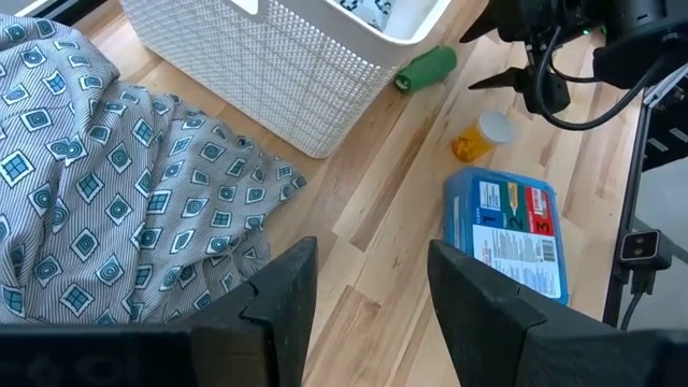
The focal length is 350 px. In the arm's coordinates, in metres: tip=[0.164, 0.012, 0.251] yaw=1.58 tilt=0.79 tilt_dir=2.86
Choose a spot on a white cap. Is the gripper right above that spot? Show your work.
White cap: at (496, 127)
Going straight down, the gripper lands at: (283, 315)
Offset right in the picture ≈ 0.227 m
Offset up in the picture ≈ 0.210 m
Picture right, in the arm's axes = (cos(yaw), sin(yaw)) = (cos(1.58), sin(1.58)) = (-0.009, 1.000)
Picture up, in the arm's axes = (-sin(yaw), cos(yaw)) = (-1.000, -0.009)
Move = offset right × picture right + offset up × picture up = 0.227 × (-0.009, 1.000) + 0.210 × (-1.000, -0.009) = (-0.212, 0.225) m
Goal = tip + move = (0.164, 0.012) + (-0.212, 0.225) = (-0.048, 0.237) m
Distance to move = √((-0.212)² + 0.225²) = 0.309 m
Lined up (within 0.02 m)? 0.309 ≥ 0.02, so no
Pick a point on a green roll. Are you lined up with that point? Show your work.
Green roll: at (428, 69)
Going straight down, the gripper lands at: (283, 315)
Offset right in the picture ≈ 0.168 m
Offset up in the picture ≈ 0.315 m
Picture right, in the arm's axes = (cos(yaw), sin(yaw)) = (cos(1.58), sin(1.58)) = (-0.009, 1.000)
Picture up, in the arm's axes = (-sin(yaw), cos(yaw)) = (-1.000, -0.009)
Move = offset right × picture right + offset up × picture up = 0.168 × (-0.009, 1.000) + 0.315 × (-1.000, -0.009) = (-0.317, 0.165) m
Goal = tip + move = (0.164, 0.012) + (-0.317, 0.165) = (-0.153, 0.177) m
Distance to move = √((-0.317)² + 0.165²) = 0.357 m
Lined up (within 0.02 m)? 0.357 ≥ 0.02, so no
